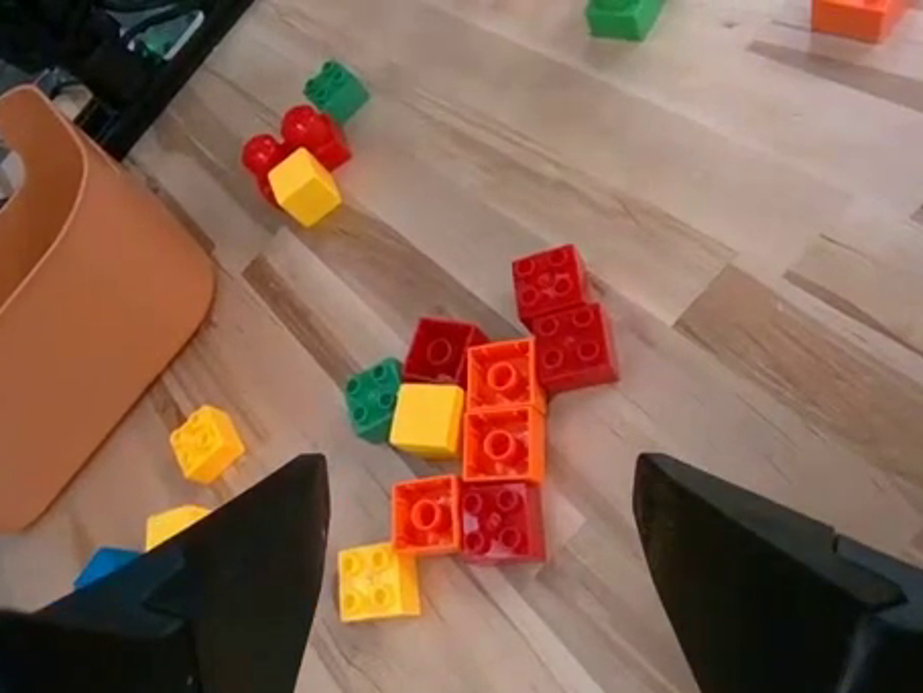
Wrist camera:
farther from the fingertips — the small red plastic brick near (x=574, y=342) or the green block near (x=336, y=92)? the green block
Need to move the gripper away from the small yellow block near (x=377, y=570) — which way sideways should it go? right
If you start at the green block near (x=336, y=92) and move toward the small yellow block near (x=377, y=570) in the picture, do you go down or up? down
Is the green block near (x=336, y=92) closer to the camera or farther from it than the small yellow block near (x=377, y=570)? farther
